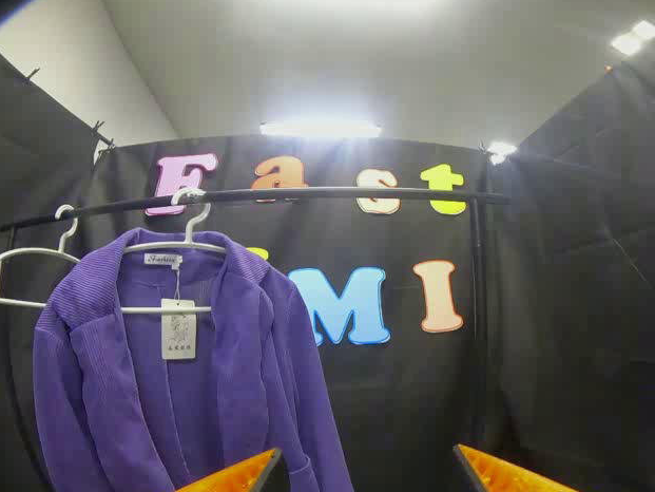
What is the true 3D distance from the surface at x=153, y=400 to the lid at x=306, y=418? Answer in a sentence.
I can't spot any lid.
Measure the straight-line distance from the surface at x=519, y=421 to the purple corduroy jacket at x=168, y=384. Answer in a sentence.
The surface at x=519, y=421 and the purple corduroy jacket at x=168, y=384 sit about 938 mm from each other.
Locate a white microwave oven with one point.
I'd need a view that shows the white microwave oven, and this one doesn't.
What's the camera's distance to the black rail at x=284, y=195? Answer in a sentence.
Along the camera's viewing axis, the black rail at x=284, y=195 is 464 mm out.
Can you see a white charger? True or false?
false
